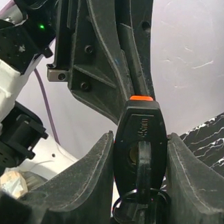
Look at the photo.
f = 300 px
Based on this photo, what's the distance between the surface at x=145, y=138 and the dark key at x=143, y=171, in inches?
approx 0.6 in
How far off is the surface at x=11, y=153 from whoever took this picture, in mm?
That's 519 mm.
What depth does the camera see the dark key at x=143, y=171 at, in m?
Somewhere near 0.126 m.
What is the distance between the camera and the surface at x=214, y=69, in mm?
I'd say 804 mm.
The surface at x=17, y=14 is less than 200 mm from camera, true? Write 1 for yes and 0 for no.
0
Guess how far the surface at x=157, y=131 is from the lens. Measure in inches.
The camera is 5.1 in from the surface at x=157, y=131.
